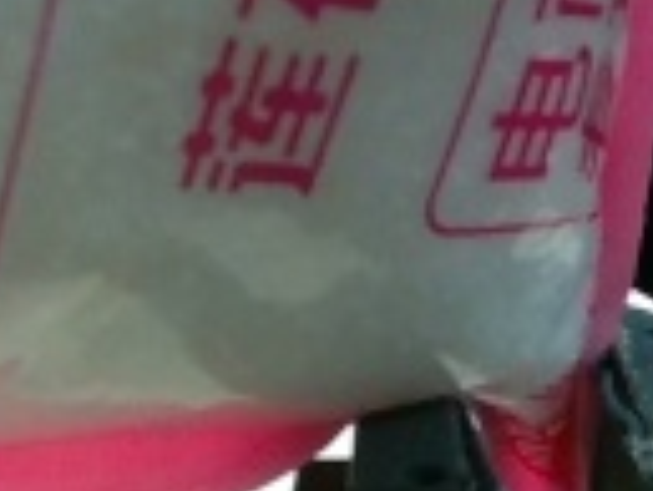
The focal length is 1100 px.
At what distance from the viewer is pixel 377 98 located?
0.066m

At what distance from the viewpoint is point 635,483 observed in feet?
0.254

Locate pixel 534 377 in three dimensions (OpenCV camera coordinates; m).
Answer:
(0.016, 0.010, 0.085)

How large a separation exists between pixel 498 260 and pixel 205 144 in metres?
0.024

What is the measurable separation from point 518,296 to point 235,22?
0.032m

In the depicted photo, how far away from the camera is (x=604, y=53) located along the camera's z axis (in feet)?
0.239

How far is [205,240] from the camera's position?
6.7 centimetres

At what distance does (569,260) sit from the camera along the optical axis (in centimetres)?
8.0

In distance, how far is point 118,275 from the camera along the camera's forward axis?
0.217 feet

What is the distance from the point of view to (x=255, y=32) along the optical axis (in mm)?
60

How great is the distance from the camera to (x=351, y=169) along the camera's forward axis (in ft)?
0.223

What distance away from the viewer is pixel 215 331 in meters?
0.072

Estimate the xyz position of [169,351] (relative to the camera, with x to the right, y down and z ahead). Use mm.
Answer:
(-10, 7, 72)

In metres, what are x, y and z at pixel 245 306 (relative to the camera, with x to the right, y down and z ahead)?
(-0.005, 0.004, 0.071)
